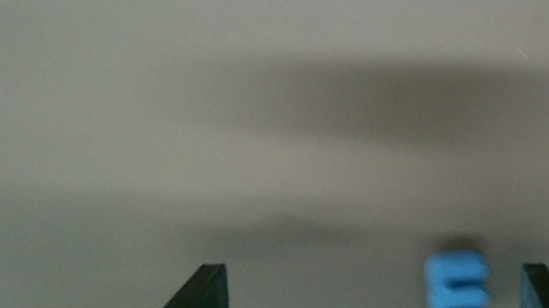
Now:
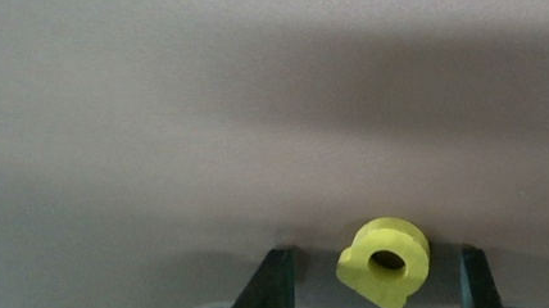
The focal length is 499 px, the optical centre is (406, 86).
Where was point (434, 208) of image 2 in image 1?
out of view
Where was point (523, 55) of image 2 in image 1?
out of view
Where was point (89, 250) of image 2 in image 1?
out of view
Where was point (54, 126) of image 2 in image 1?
out of view
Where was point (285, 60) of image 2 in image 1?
out of view
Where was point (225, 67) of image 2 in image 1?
out of view
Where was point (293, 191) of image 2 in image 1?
out of view
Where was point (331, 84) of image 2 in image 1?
out of view
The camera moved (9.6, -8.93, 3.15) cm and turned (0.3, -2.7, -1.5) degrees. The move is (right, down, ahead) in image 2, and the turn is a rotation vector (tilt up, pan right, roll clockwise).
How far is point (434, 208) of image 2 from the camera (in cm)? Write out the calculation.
In image 1: out of view, so can't triangulate
Estimated depth ≈ 15.2 cm
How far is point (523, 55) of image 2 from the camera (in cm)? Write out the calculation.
In image 1: out of view, so can't triangulate
Estimated depth ≈ 14.0 cm
